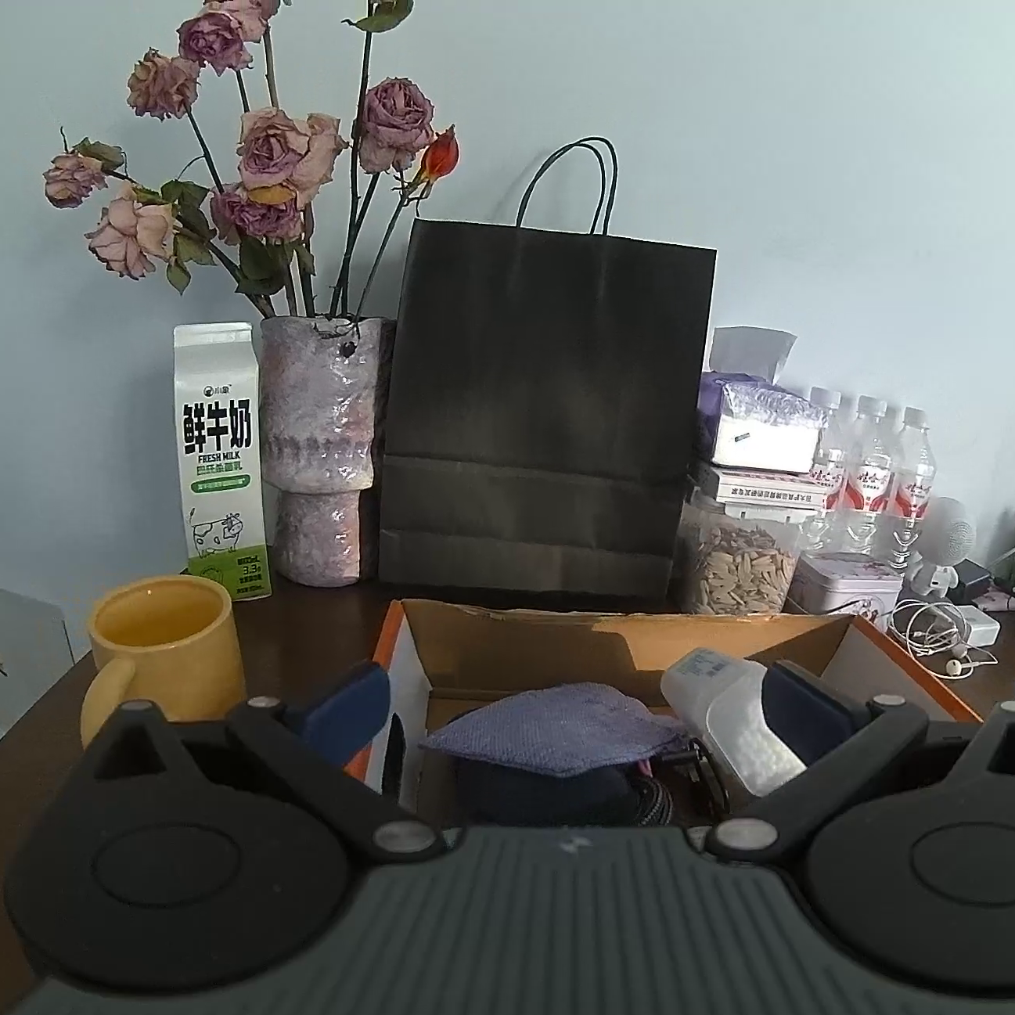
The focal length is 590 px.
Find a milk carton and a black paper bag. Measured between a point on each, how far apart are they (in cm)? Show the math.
Milk carton: pixel (221, 462), depth ≈ 40.2 cm
Black paper bag: pixel (542, 415), depth ≈ 46.9 cm
Gap in the image plane ≈ 25.7 cm
Depth gap = 46.9 − 40.2 = 6.7 cm
Distance = √(gap in the image plane² + depth gap²) = √(25.7² + 6.7²) = 26.6 cm
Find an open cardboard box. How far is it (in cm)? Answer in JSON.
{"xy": [628, 635], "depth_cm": 37.3}
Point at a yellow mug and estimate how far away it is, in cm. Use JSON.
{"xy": [163, 654], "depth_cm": 24.0}
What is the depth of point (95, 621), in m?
0.24
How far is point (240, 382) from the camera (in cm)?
39.4
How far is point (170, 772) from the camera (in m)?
0.06
